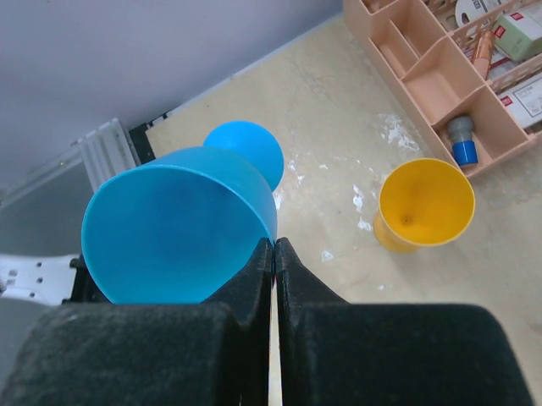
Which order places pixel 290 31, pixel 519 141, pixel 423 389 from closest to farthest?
pixel 423 389 < pixel 519 141 < pixel 290 31

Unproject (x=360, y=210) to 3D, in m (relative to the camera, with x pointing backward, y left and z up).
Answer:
(-0.480, -0.121, -0.004)

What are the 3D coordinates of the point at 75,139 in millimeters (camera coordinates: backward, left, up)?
(-588, 359, 121)

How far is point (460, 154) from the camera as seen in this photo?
0.439 meters

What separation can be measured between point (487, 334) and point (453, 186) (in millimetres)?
326

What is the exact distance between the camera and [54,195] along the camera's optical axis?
23.59 inches

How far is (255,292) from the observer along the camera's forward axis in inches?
3.35

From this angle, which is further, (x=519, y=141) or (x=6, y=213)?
(x=6, y=213)

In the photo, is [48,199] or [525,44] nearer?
[525,44]

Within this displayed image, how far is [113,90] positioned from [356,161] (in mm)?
398

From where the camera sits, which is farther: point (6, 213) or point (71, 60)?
point (6, 213)

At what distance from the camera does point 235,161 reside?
161 mm

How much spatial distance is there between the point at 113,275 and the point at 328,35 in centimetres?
52.8

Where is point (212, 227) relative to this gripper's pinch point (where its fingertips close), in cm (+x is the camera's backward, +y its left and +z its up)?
(-5.7, 3.8, 0.4)

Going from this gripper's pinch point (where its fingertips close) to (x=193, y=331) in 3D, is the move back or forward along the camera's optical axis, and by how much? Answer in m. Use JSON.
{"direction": "back", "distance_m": 0.117}

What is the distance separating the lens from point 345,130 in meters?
0.507

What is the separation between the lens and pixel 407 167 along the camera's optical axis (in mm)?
322

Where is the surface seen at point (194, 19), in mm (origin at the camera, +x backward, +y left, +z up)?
(-477, 119, 273)

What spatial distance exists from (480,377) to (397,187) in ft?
1.125

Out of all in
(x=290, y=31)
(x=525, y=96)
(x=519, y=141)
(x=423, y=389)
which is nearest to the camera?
(x=423, y=389)

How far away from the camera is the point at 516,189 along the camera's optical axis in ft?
1.447

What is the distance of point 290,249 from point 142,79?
512mm

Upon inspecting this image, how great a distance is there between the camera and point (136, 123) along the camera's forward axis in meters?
0.610

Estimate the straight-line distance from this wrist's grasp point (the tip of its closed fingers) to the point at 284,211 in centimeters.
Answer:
35.4

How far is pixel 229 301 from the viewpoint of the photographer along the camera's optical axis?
7.8 cm

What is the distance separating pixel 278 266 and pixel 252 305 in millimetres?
33

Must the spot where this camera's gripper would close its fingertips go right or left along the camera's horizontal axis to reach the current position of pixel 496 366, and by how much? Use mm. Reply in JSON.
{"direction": "right", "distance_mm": 22}
